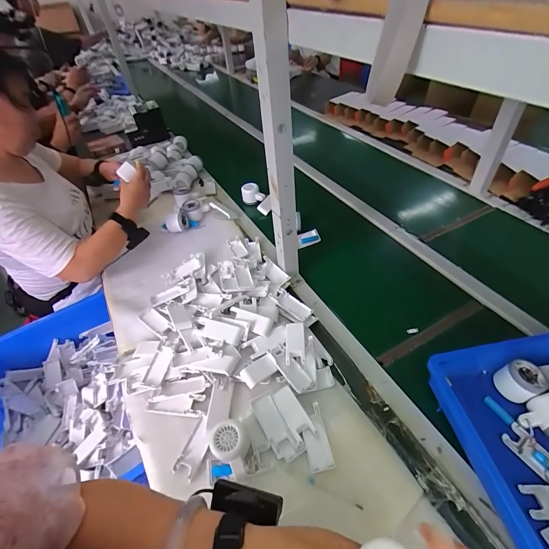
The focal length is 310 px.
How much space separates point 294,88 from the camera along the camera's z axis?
2.018 m

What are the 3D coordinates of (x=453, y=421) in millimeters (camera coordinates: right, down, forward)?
(295, 243, 519)

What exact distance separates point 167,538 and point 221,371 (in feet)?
0.964

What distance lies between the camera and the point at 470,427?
0.512 m

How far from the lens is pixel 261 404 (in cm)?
55.8

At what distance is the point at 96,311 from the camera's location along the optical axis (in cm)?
88.9

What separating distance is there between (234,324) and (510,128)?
0.913 meters

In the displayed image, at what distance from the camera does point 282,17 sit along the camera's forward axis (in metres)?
0.462

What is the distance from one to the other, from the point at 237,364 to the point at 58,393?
22.82 inches

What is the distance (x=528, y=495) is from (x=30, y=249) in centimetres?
106.6

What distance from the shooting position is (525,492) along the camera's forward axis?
17.69 inches

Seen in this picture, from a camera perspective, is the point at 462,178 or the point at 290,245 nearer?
the point at 290,245

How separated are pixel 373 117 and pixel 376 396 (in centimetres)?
127.8

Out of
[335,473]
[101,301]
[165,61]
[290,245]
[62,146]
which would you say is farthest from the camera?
[165,61]

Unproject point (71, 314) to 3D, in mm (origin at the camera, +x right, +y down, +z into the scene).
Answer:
(-567, 112, 875)

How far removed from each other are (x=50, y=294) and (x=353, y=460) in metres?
0.936

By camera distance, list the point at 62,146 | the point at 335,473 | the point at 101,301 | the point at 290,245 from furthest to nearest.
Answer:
the point at 62,146 > the point at 101,301 > the point at 290,245 > the point at 335,473

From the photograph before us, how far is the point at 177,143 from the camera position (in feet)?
4.328

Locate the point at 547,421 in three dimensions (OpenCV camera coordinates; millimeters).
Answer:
(426, 229, 490)

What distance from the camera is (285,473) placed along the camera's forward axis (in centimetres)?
48.9

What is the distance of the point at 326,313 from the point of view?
28.07 inches

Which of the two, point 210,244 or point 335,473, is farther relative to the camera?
point 210,244

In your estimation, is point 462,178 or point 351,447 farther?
point 462,178
